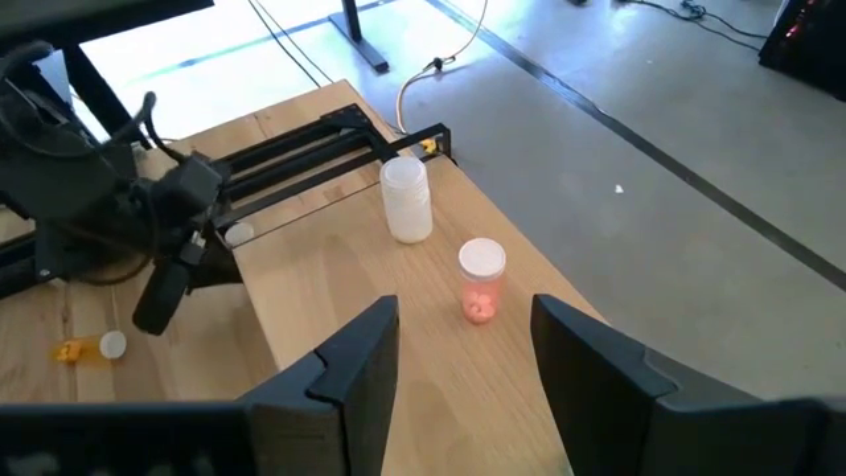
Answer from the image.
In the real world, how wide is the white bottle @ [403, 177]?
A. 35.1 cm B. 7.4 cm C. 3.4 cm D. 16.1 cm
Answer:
C
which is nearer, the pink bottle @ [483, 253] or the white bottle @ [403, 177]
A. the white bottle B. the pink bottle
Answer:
B
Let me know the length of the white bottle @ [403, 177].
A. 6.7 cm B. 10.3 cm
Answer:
A
